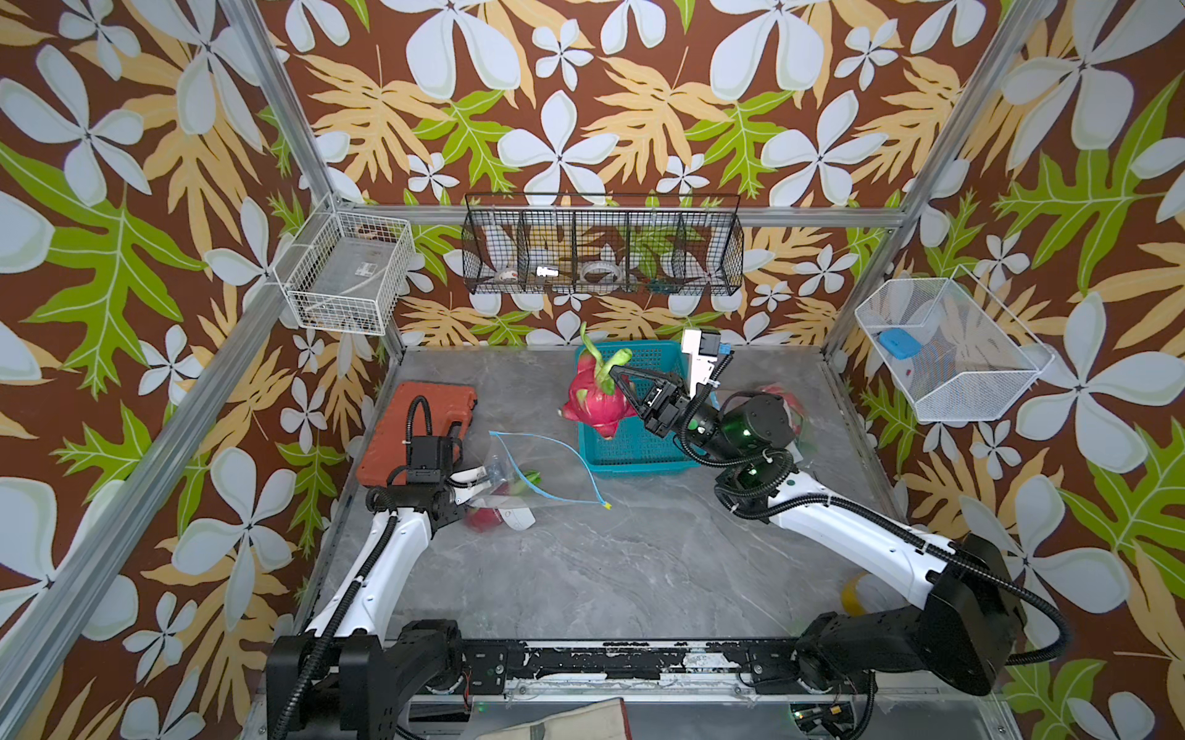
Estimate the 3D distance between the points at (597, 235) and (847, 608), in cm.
86.3
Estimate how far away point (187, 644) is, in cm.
60.9
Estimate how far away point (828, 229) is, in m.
0.987
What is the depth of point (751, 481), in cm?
57.4
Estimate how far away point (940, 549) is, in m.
0.444
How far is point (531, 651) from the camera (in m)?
0.783
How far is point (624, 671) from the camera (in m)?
0.765
